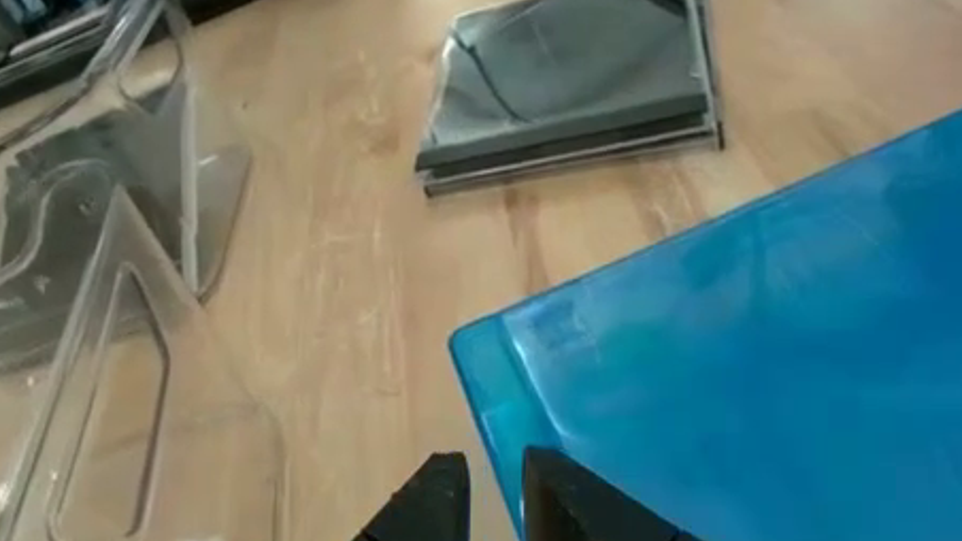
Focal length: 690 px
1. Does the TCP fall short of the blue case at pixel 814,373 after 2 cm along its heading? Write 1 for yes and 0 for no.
1
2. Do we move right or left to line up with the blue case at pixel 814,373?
right
